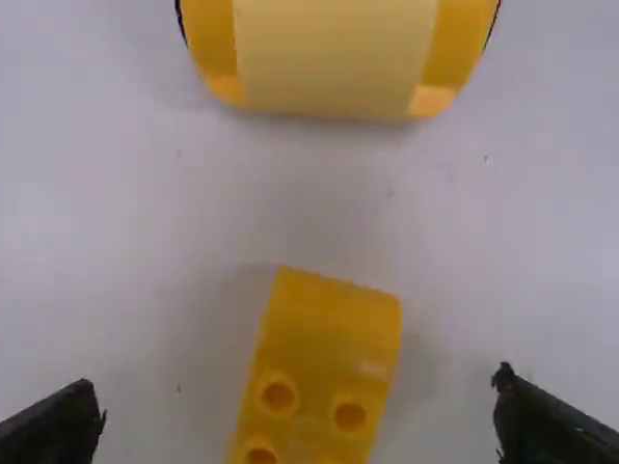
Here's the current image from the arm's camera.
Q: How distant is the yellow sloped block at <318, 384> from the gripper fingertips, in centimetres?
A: 1.5 centimetres
